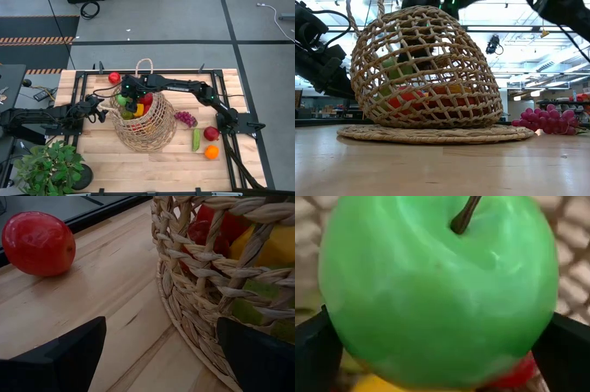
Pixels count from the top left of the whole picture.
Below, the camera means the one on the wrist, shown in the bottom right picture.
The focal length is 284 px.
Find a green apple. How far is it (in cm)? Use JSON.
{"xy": [435, 274], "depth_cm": 6.9}
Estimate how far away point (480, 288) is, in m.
0.070
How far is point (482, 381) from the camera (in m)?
0.080
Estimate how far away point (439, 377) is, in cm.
7.6
